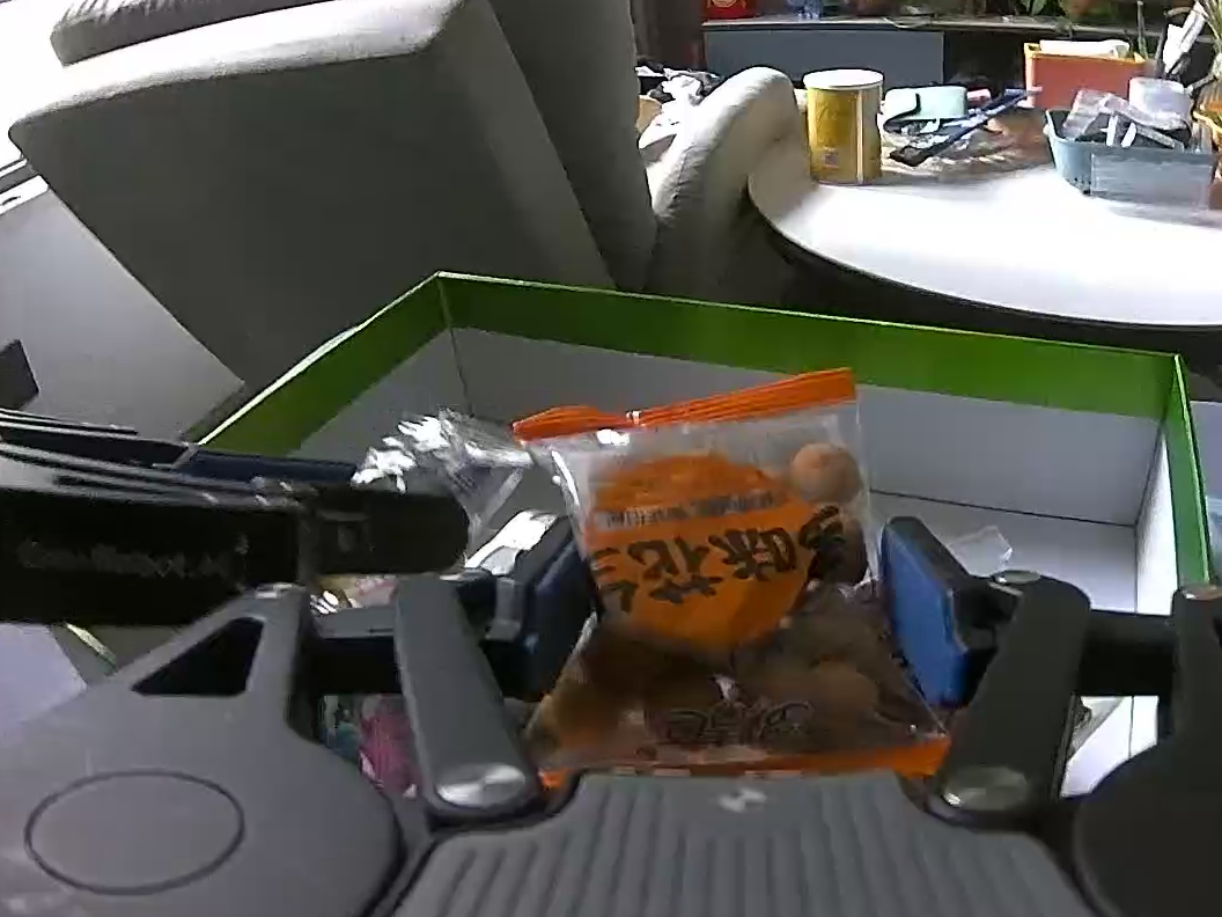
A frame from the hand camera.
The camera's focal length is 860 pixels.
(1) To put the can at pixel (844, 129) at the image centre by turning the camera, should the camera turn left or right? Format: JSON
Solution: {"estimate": "right"}
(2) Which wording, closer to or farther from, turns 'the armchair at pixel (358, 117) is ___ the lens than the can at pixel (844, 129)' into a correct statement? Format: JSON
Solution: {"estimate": "closer to"}
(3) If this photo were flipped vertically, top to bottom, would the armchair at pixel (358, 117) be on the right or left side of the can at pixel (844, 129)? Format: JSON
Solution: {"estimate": "left"}
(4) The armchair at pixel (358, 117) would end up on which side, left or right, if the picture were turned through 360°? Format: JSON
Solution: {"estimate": "left"}
